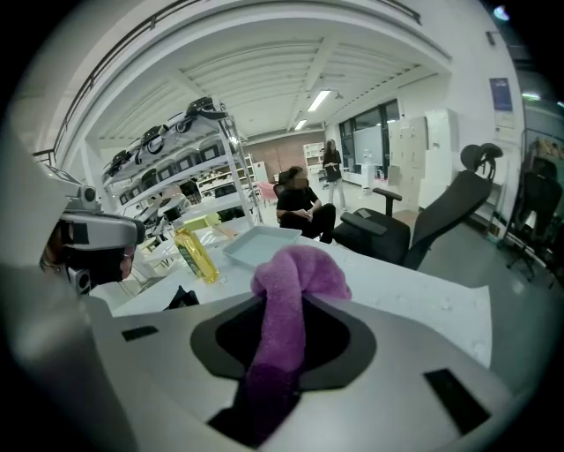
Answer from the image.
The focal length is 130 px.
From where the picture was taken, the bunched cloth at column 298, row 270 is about 0.101 m away.
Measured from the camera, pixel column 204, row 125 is 1.052 m away.
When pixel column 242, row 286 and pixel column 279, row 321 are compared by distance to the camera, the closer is pixel column 279, row 321.
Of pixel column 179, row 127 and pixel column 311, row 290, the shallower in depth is pixel column 311, row 290.
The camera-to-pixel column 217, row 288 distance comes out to 0.288 m.
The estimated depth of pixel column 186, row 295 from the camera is 0.161 m.
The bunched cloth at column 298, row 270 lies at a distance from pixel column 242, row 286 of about 0.233 m.
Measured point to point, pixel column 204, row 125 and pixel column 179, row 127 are 0.356 m apart.
